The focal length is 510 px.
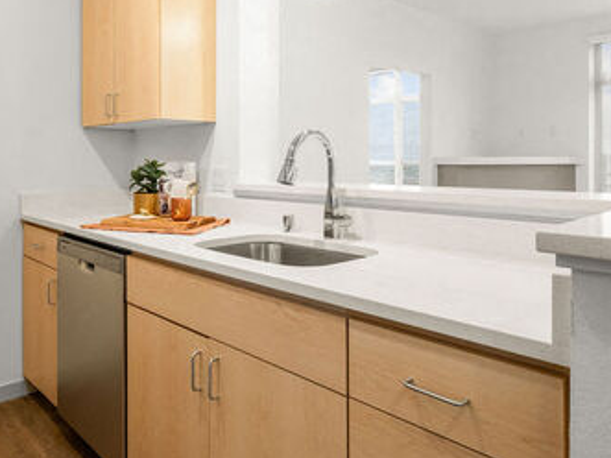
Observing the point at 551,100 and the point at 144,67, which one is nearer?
the point at 144,67

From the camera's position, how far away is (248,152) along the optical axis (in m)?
2.24

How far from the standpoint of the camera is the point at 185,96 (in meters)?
2.13

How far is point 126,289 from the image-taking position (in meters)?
1.60

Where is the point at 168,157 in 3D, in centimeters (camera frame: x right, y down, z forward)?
(-72, -37, 255)

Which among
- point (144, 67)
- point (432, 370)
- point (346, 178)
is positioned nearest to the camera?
point (432, 370)

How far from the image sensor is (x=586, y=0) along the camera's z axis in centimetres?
529

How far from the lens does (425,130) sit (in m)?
5.56

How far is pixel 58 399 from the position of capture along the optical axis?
2039 mm

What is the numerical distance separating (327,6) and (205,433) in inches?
148

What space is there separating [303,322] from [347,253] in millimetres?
561

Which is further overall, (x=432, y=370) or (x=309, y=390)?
(x=309, y=390)

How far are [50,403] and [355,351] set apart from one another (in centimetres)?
185

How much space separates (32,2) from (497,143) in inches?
227

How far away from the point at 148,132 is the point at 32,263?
0.91 m

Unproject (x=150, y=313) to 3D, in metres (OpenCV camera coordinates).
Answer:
(-0.47, 0.25, 1.52)

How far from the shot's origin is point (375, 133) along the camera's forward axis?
5126 millimetres

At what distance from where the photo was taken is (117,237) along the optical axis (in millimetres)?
1651

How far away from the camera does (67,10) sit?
2.35m

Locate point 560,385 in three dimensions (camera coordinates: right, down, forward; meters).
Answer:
(0.34, 0.21, 0.80)

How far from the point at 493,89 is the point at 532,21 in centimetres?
89

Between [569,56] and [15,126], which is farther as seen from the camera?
[569,56]

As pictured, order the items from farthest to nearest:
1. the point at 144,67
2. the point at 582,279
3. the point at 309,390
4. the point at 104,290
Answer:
the point at 144,67
the point at 104,290
the point at 309,390
the point at 582,279
